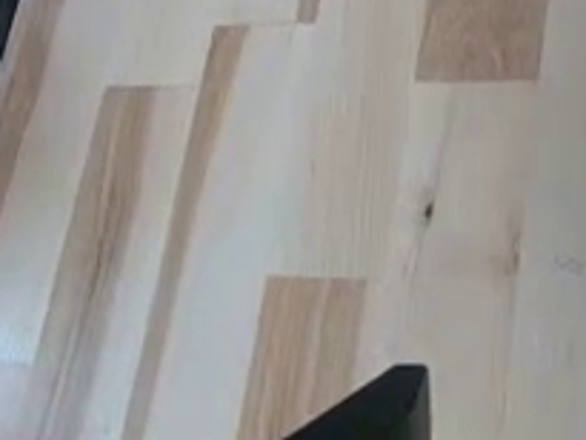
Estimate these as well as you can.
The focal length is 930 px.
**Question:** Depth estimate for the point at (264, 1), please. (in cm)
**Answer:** 37.8 centimeters.

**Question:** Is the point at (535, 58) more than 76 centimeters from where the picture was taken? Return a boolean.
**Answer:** False

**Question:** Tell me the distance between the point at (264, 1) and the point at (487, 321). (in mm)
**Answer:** 162 millimeters.

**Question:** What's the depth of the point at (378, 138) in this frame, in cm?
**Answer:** 33.5 centimeters.

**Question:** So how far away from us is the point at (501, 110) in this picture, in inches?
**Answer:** 12.5 inches.

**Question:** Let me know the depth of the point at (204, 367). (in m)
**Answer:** 0.336 meters.

